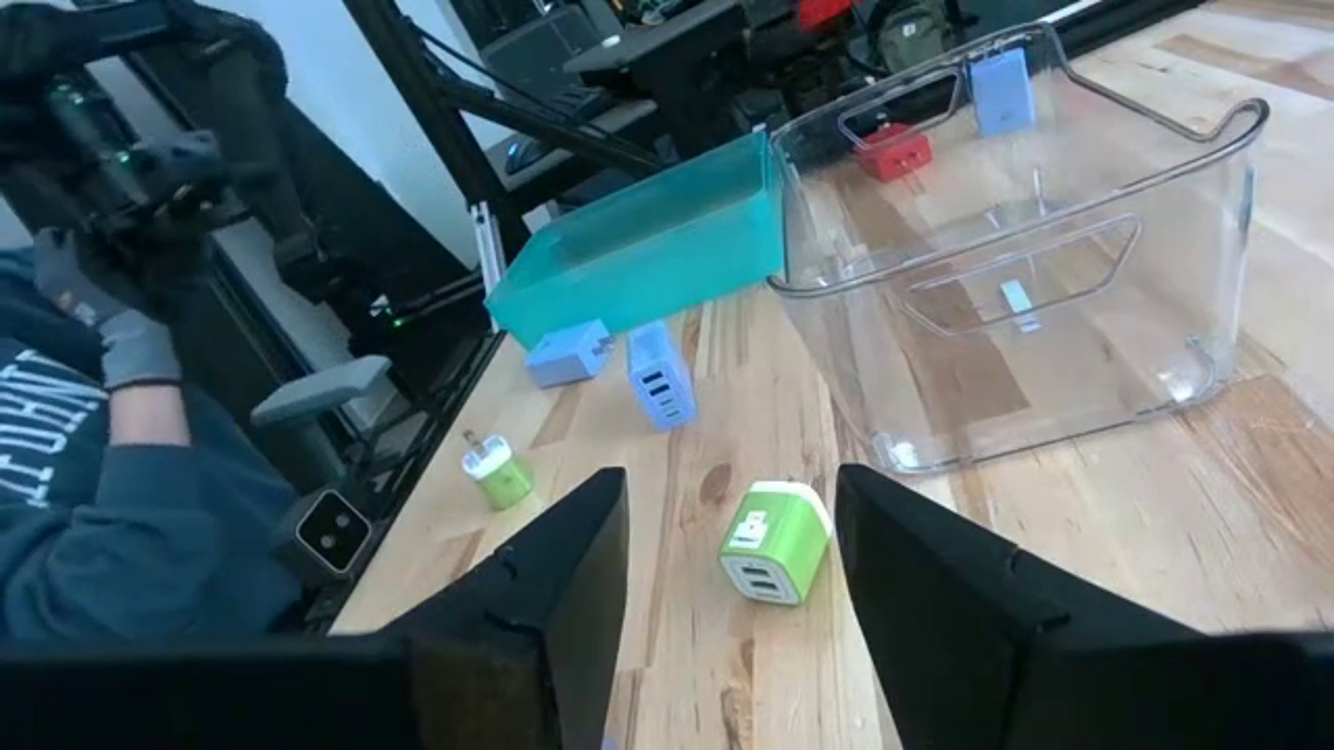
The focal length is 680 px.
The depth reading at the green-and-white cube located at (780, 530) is 10.4in.
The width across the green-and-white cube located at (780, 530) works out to 1.5in.
